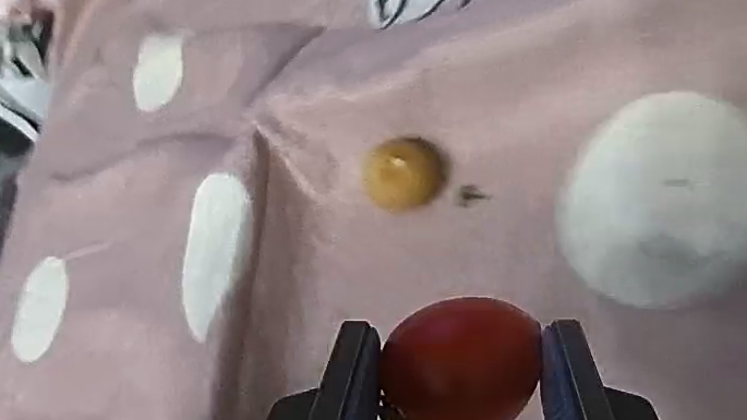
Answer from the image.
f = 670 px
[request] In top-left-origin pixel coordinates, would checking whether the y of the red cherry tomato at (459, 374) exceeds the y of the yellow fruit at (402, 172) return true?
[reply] yes
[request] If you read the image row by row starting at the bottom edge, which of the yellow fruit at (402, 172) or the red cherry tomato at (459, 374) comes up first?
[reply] the red cherry tomato
